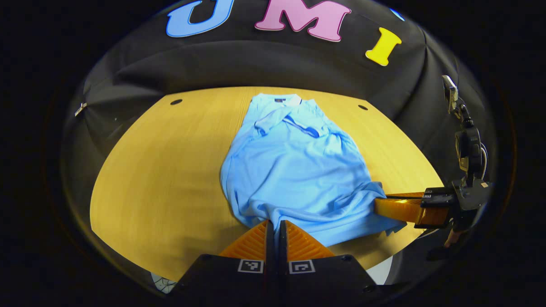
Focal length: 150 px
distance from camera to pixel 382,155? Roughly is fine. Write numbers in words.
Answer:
thirty-three centimetres
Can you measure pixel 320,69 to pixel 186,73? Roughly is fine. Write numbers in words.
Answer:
fifty-seven centimetres
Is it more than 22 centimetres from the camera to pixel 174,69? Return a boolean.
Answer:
true
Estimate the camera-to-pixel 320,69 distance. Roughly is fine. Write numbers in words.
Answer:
fifty-one centimetres
